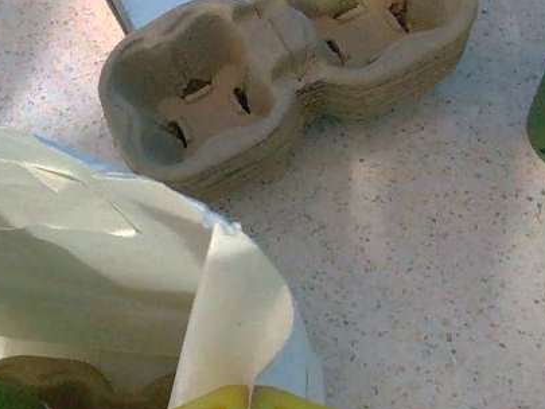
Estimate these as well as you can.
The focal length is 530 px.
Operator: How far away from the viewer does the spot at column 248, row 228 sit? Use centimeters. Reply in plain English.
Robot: The spot at column 248, row 228 is at a depth of 35 centimeters.
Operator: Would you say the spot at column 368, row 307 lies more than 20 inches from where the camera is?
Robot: No.
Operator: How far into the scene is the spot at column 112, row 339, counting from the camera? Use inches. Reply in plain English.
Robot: The spot at column 112, row 339 is at a depth of 11 inches.
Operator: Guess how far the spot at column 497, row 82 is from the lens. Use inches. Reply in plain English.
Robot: The spot at column 497, row 82 lies at roughly 14 inches from the camera.
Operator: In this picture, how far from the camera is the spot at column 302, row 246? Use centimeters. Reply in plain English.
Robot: In camera coordinates, the spot at column 302, row 246 has a depth of 34 centimeters.
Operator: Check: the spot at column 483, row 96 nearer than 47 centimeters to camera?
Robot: Yes.
